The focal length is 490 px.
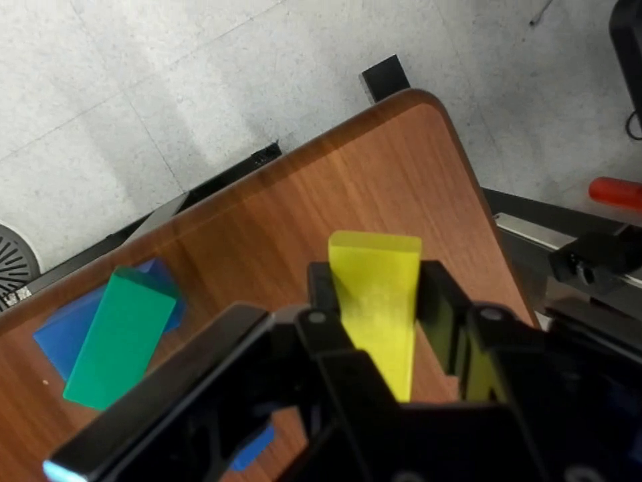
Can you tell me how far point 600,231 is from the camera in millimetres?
344

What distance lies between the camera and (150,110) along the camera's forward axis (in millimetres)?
909

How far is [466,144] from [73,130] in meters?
0.762

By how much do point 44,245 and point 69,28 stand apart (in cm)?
40.4

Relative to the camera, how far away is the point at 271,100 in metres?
0.938

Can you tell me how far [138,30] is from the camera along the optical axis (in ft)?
2.882

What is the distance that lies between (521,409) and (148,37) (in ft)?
3.143

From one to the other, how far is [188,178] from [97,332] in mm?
793

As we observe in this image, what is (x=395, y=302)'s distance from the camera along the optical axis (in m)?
0.158

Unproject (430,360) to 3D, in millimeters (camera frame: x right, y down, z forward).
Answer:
(59, 64, 268)

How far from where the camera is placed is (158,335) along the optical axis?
0.194 meters

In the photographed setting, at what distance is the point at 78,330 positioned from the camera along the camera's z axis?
0.204 metres

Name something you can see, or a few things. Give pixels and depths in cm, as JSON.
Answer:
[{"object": "yellow bar", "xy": [376, 315], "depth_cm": 15.9}, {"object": "table", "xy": [392, 168], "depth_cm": 24.5}, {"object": "green block", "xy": [122, 341], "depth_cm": 19.0}]

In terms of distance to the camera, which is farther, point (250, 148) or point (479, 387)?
point (250, 148)

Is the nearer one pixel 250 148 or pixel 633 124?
pixel 250 148

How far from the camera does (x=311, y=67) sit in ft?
3.068

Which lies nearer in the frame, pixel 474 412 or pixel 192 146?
pixel 474 412

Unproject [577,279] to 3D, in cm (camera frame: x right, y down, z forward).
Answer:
(17.0, 2.6, 33.6)
